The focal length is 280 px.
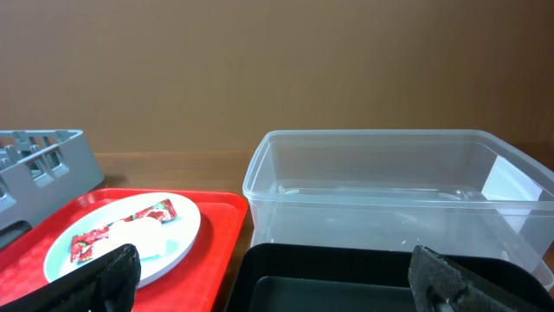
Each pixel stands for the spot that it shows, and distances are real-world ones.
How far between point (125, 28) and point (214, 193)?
386mm

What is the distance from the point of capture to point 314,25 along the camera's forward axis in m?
0.52

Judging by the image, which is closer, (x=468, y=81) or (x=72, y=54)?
(x=468, y=81)

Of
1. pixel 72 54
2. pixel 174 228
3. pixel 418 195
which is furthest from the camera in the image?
pixel 72 54

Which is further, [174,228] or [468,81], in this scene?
[468,81]

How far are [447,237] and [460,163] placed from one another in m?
0.15

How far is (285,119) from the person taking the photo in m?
0.60

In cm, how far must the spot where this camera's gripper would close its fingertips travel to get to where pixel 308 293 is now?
22.6

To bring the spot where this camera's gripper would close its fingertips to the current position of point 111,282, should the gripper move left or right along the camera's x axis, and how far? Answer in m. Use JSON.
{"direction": "left", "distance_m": 0.046}

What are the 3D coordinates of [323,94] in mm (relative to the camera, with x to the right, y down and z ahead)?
(100, -125, 572)

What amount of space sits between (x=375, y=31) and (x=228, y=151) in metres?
0.38

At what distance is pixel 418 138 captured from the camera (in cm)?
39.5

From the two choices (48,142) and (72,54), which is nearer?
(48,142)

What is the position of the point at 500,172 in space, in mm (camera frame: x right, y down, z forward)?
(276, 21, 338)

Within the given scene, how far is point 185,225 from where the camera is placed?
14.96 inches

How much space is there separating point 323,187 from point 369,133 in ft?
0.37

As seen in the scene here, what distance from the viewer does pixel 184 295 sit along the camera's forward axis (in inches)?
11.65

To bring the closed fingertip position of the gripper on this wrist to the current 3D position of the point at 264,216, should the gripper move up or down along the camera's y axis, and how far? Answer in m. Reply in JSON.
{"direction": "down", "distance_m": 0.031}

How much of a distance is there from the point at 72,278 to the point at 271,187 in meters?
0.37

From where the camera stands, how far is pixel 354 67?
54.4cm

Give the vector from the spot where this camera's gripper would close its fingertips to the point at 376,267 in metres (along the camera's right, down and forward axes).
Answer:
(0.104, 0.078, 0.187)

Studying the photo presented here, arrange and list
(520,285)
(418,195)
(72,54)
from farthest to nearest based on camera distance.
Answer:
(72,54)
(418,195)
(520,285)

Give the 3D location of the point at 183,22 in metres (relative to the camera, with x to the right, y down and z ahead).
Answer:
(-0.174, -0.255, 0.538)

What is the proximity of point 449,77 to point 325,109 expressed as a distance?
0.796ft

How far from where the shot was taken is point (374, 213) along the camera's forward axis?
28.3 cm

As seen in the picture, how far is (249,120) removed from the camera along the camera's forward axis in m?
0.61

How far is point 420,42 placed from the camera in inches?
20.22
